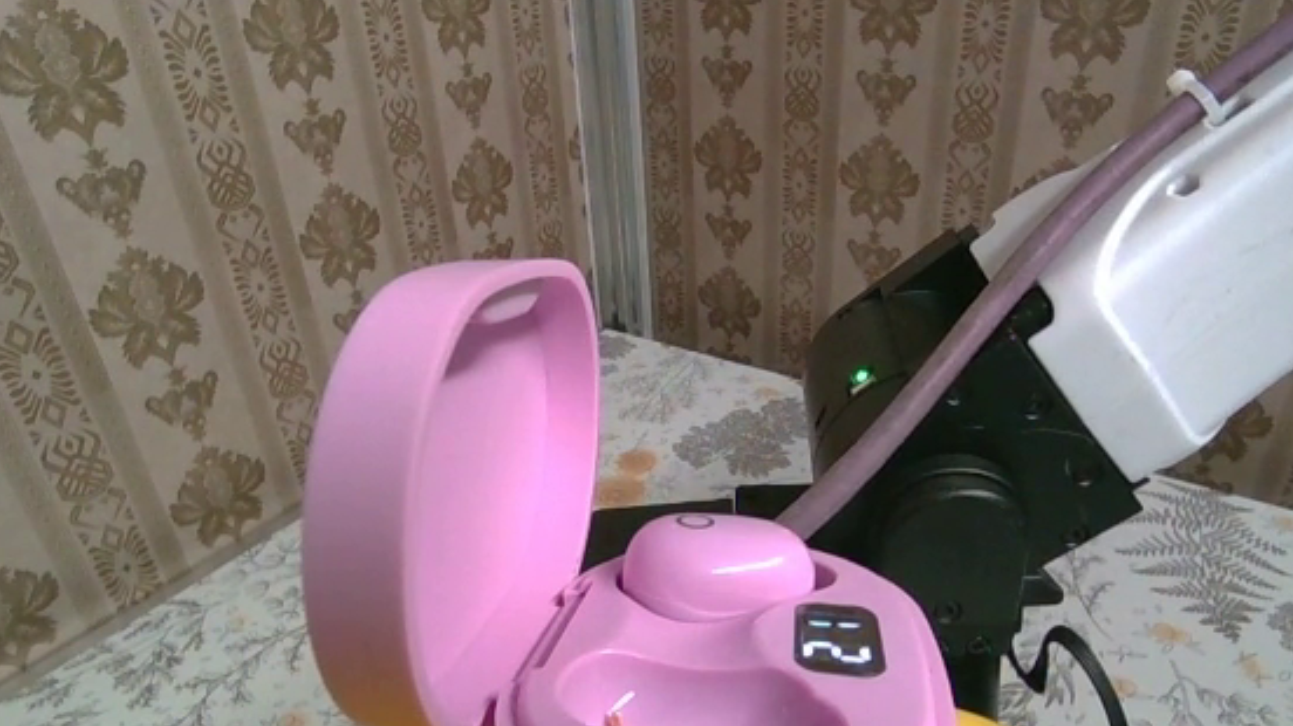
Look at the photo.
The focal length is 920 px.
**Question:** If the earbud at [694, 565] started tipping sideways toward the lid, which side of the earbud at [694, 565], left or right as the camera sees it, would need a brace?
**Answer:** left

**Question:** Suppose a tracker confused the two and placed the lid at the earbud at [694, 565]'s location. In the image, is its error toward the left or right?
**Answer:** right

